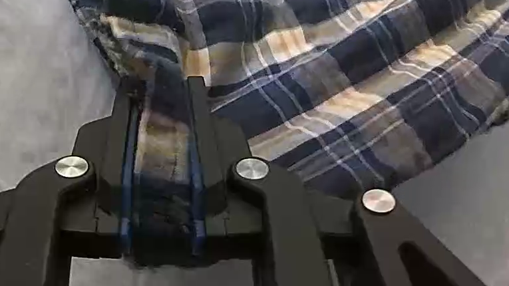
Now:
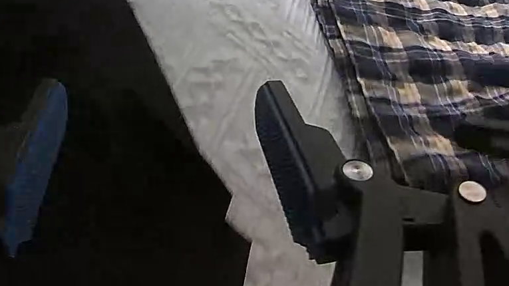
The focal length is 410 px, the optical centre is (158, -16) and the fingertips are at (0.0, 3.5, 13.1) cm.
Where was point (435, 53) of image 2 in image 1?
out of view
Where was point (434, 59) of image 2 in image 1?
[245, 1]
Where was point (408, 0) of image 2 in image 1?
out of view
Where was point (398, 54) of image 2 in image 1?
[181, 0]
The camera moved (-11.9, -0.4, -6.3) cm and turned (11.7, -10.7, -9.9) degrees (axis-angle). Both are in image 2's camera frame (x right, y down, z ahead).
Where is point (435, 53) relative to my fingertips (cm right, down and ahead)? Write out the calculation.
Same point in image 1: out of view, so can't triangulate
Estimated depth ≈ 23.0 cm
Right of the camera ≈ 18.9 cm
Down from the camera ≈ 4.7 cm
From the fingertips = (right, down, depth) - fingertips = (18.9, 4.7, 23.0) - (0.0, 3.5, 13.1) = (18.9, 1.2, 9.9) cm
Between the fingers? no
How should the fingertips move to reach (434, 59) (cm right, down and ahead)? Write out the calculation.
Same point in image 1: (245, 1)
Lens distortion: too large to triangulate
Estimated depth ≈ 22.7 cm
Right of the camera ≈ 18.7 cm
Down from the camera ≈ 5.1 cm
From the fingertips = (right, down, depth) - fingertips = (18.7, 5.1, 22.7) - (0.0, 3.5, 13.1) = (18.7, 1.6, 9.6) cm
Between the fingers? no
